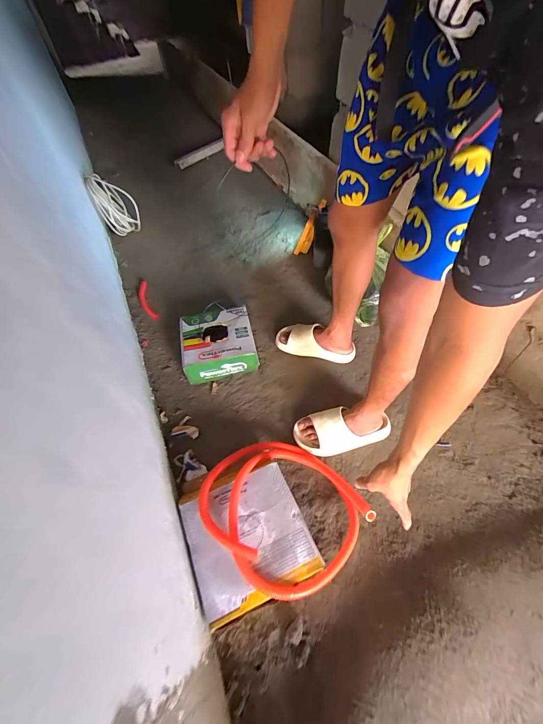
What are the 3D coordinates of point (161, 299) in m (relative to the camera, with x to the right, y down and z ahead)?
(-0.427, -0.241, 1.236)

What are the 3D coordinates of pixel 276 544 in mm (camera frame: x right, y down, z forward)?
(10, 390, 680)

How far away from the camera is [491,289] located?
0.242 m

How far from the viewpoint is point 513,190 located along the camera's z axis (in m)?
0.194

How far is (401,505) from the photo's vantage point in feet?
1.702

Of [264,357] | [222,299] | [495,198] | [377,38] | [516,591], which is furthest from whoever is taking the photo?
[222,299]

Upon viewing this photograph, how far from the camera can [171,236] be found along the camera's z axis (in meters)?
1.488

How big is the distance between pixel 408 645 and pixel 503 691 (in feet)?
0.537

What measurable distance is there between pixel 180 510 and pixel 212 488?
0.084 m

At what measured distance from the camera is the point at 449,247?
436 millimetres

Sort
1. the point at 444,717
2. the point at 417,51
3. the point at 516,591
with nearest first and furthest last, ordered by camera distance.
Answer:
the point at 417,51
the point at 444,717
the point at 516,591

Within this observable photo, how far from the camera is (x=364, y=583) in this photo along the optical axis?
68.8cm

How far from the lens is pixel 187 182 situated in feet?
5.533

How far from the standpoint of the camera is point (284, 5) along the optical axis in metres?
0.382

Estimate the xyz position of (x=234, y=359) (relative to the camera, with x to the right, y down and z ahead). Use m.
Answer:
(-0.115, -0.007, 0.989)

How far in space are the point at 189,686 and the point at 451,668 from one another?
45.2 centimetres

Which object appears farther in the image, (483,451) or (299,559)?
(483,451)

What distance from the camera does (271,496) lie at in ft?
2.437

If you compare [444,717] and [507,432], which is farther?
[507,432]

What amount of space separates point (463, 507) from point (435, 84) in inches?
32.75

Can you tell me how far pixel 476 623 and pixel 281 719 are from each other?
396 mm

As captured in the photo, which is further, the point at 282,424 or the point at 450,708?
the point at 282,424

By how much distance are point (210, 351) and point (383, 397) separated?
0.539 metres
